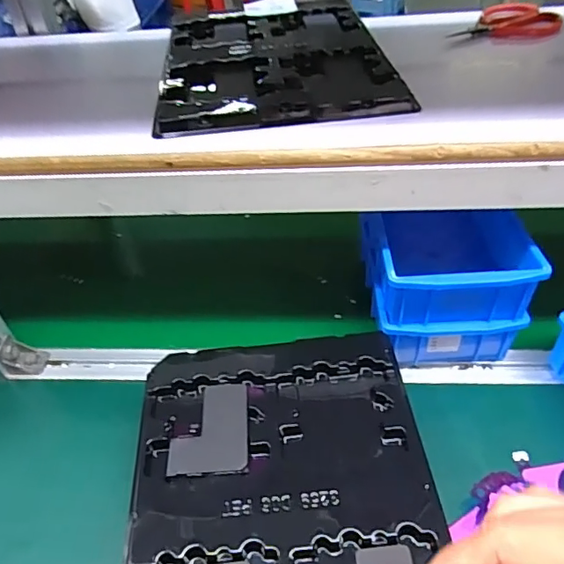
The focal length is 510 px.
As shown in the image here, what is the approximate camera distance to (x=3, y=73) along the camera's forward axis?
0.57 m

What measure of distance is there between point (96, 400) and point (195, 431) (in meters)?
0.17

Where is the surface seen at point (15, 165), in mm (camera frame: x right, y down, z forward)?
(-208, -91, 396)

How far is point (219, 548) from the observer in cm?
32.6

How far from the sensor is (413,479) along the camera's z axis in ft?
1.15

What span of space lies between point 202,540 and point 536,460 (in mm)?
285

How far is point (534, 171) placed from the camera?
1.230 ft

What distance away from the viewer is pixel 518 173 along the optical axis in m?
0.38

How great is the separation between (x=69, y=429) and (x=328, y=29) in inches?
19.22

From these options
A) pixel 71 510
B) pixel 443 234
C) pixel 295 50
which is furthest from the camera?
pixel 443 234

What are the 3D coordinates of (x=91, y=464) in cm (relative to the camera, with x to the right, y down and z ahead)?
(-18.1, 17.3, 47.5)

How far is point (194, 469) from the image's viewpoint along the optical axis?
37.3 centimetres

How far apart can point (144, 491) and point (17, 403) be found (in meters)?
0.23

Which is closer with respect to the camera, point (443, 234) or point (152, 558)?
point (152, 558)

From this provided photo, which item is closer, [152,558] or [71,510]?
[152,558]

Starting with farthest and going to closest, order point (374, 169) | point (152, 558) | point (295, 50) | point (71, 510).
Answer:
point (295, 50) → point (71, 510) → point (374, 169) → point (152, 558)

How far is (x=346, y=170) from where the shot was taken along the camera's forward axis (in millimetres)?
386

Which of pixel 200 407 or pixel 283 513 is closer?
pixel 283 513

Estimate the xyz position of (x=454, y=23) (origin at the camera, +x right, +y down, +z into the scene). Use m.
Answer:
(0.180, -0.271, 0.540)

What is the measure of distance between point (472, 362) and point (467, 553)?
0.32m

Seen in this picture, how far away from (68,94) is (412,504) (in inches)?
23.02

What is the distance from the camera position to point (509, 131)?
0.39 metres

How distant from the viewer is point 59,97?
61.5 cm
